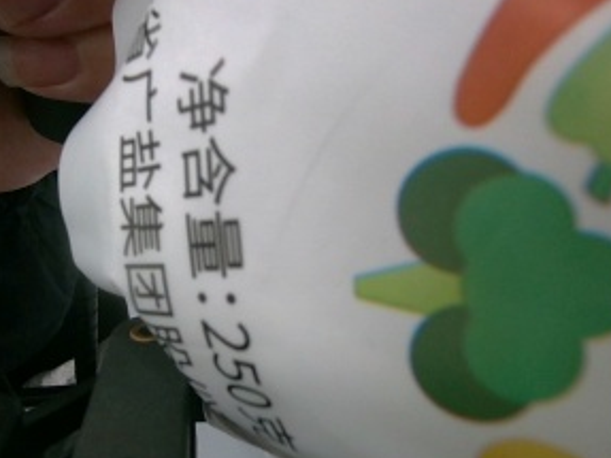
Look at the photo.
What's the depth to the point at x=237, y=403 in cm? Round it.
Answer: ~8 centimetres
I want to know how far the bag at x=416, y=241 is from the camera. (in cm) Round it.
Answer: ~6 centimetres
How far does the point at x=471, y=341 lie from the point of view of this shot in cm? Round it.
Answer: ~5 centimetres
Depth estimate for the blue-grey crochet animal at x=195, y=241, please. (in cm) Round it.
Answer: Blue-grey crochet animal not found
